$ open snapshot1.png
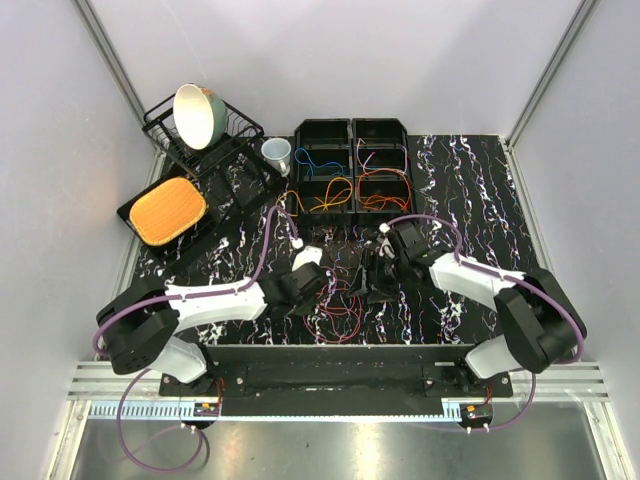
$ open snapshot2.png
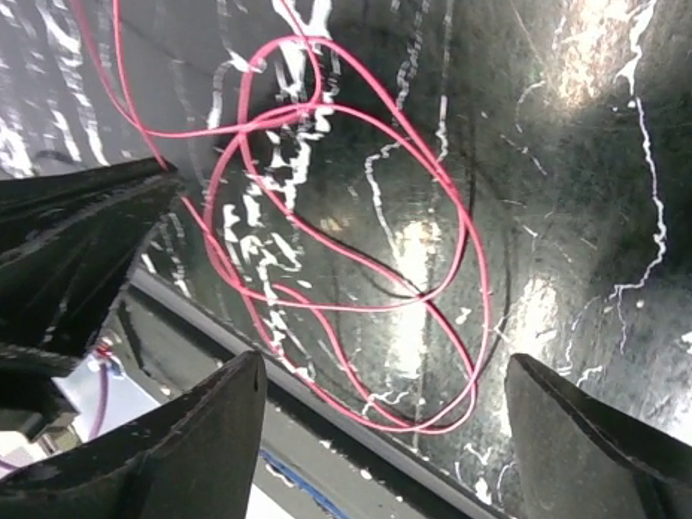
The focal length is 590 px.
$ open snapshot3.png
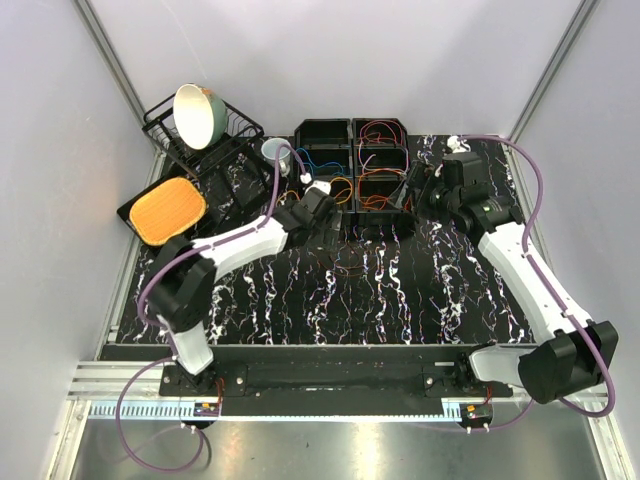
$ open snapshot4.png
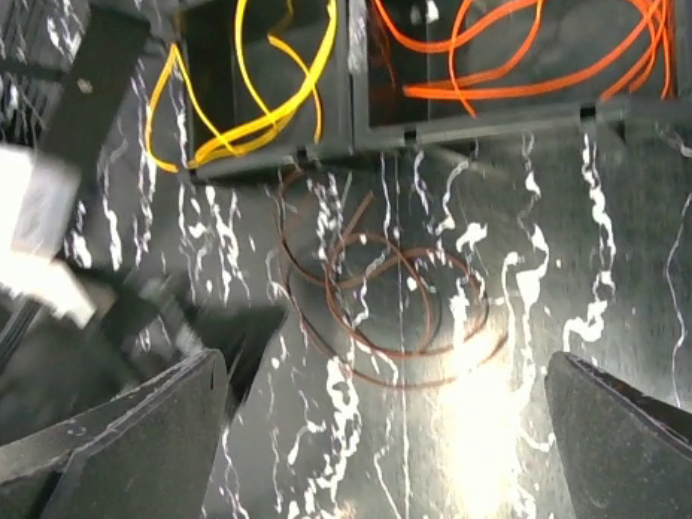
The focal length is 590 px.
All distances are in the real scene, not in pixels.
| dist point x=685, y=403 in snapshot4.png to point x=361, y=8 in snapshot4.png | 27.9 cm |
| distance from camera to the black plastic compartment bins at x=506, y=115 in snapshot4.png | 27.7 cm |
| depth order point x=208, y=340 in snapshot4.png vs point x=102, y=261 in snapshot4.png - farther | Point x=102, y=261 in snapshot4.png |
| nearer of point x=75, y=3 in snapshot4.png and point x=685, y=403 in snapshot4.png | Point x=685, y=403 in snapshot4.png |
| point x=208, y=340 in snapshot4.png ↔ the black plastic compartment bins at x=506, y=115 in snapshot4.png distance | 18.4 cm |
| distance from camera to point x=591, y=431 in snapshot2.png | 8.7 cm |
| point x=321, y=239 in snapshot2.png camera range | 21.4 cm |
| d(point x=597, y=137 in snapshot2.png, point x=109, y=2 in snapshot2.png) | 19.5 cm |
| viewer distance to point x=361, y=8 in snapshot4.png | 31.9 cm |
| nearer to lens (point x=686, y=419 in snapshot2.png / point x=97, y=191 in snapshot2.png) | Point x=686, y=419 in snapshot2.png |
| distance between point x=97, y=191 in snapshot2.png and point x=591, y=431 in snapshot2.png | 18.7 cm |
